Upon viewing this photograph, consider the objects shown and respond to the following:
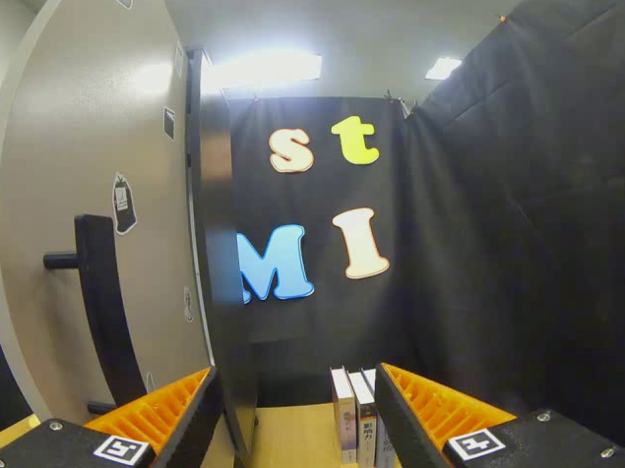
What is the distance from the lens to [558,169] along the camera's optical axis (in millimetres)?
562

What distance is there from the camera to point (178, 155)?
37.5cm

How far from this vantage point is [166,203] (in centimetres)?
31.8

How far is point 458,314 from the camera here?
901mm

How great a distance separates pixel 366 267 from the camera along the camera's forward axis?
1089 millimetres

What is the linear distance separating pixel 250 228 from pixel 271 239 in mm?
84

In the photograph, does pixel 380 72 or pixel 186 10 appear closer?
pixel 186 10

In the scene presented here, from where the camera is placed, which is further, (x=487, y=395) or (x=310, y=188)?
(x=310, y=188)

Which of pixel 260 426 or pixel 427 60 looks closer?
pixel 260 426

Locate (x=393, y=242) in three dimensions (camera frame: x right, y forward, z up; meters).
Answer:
(0.295, 1.128, -0.035)

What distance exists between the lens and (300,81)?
2.762 meters

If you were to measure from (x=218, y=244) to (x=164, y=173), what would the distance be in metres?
0.188

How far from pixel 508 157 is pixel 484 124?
16.4 centimetres

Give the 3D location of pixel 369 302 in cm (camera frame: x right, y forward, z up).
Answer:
(19.8, 105.3, -26.6)

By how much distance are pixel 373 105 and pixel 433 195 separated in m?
0.611

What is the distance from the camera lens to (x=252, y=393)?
1.986ft

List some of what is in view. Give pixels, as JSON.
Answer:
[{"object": "handle", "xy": [101, 306]}]

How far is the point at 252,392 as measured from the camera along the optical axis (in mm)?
607
